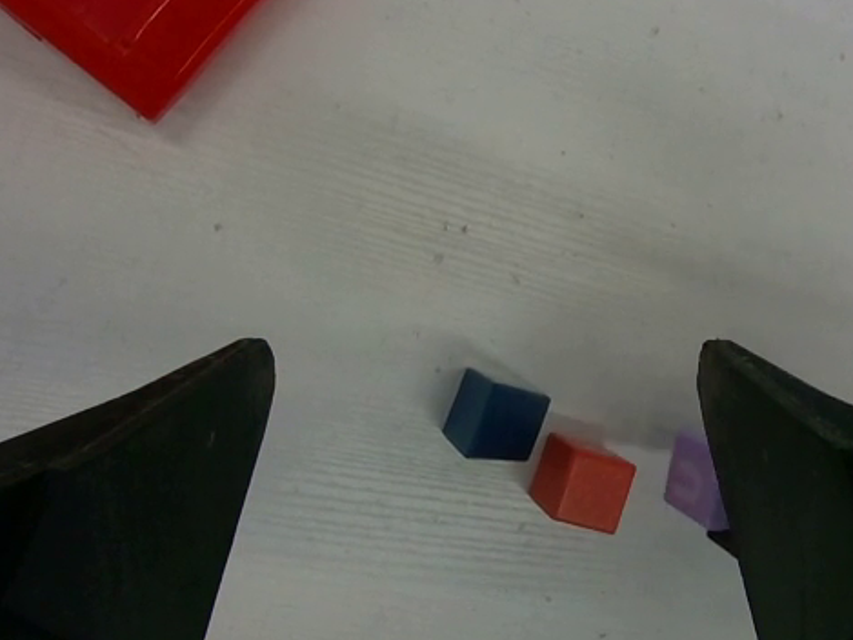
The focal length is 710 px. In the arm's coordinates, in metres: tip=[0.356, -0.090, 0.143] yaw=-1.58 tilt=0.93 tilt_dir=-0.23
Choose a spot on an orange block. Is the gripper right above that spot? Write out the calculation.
Orange block: at (581, 486)
Spot straight below the gripper: (389, 351)
Gap right in the image ≈ 0.071 m
Gap up in the image ≈ -0.052 m
Image right, in the arm's axes = (cos(yaw), sin(yaw)) = (cos(-1.58), sin(-1.58)) = (-0.009, -1.000)
Image up, in the arm's axes = (-sin(yaw), cos(yaw)) = (1.000, -0.009)
Move = gap right × image right + gap up × image up = 0.071 × (-0.009, -1.000) + (-0.052) × (1.000, -0.009) = (-0.053, -0.071) m
Goal = tip + move = (0.356, -0.090) + (-0.053, -0.071) = (0.303, -0.161) m
Distance to move = √((-0.053)² + (-0.071)²) = 0.089 m
Lined up (within 0.02 m)? 0.089 ≥ 0.02, so no
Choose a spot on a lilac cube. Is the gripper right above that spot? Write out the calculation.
Lilac cube: at (693, 490)
Spot straight below the gripper: (389, 351)
Gap right in the image ≈ 0.131 m
Gap up in the image ≈ -0.061 m
Image right, in the arm's axes = (cos(yaw), sin(yaw)) = (cos(-1.58), sin(-1.58)) = (-0.009, -1.000)
Image up, in the arm's axes = (-sin(yaw), cos(yaw)) = (1.000, -0.009)
Move = gap right × image right + gap up × image up = 0.131 × (-0.009, -1.000) + (-0.061) × (1.000, -0.009) = (-0.062, -0.130) m
Goal = tip + move = (0.356, -0.090) + (-0.062, -0.130) = (0.294, -0.220) m
Distance to move = √((-0.062)² + (-0.130)²) = 0.144 m
Lined up (within 0.02 m)? 0.144 ≥ 0.02, so no
